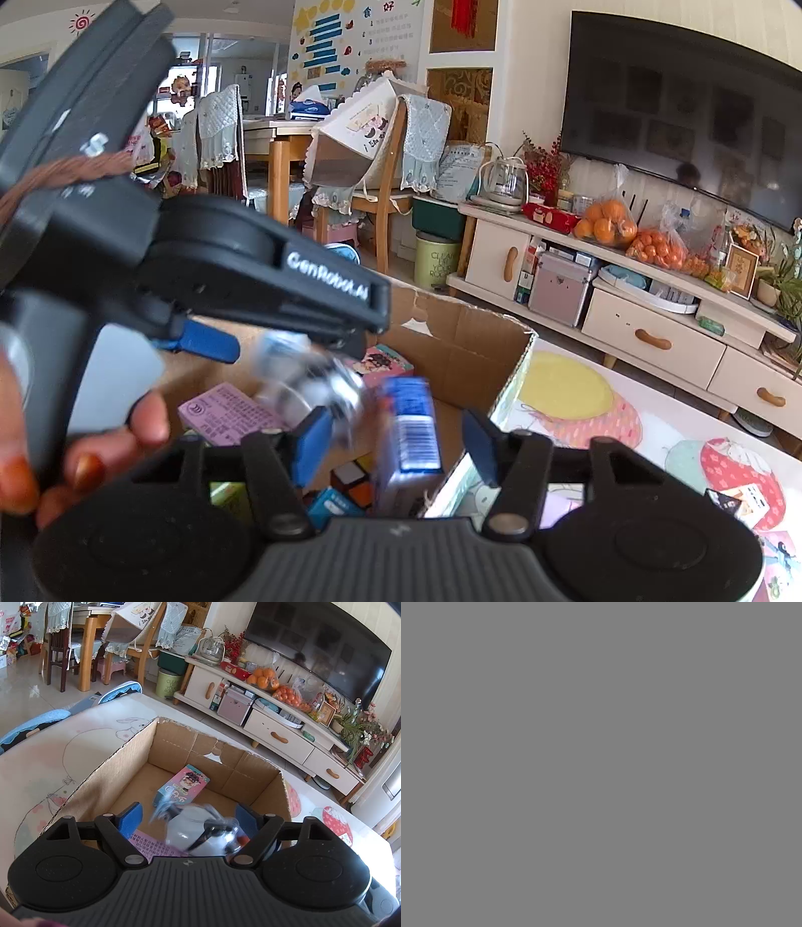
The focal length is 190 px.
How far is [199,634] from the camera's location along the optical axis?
1.292 meters

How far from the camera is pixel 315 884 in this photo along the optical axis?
0.041m

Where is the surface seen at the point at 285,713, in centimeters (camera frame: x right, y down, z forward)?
(66.8, -32.8, 115.8)

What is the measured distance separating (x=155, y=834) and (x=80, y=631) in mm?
1679

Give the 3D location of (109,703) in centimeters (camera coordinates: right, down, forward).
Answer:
(-21.0, -14.7, 43.7)

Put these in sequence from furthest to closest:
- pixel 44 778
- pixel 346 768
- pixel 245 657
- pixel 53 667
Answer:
pixel 53 667 > pixel 245 657 > pixel 346 768 > pixel 44 778

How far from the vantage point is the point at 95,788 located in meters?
0.167

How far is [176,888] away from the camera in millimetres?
48

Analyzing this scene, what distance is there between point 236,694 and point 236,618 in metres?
0.696

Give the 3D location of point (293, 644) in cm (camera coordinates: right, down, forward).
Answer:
(75.5, -85.0, 101.6)

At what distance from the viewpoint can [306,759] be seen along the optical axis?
3.741 ft

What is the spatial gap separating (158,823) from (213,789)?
11.2cm

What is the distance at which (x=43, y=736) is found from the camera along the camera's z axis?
288 mm

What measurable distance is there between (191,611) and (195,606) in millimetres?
90

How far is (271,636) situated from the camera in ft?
3.479

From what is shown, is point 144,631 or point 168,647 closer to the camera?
point 144,631

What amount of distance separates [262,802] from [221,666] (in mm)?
1195

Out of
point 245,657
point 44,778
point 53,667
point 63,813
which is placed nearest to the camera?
point 63,813

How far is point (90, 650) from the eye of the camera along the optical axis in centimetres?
109.4

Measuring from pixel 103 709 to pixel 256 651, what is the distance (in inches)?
51.43

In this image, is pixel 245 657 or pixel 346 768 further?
pixel 245 657

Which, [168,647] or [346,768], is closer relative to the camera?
[346,768]

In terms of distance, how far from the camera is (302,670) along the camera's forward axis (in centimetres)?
110.4
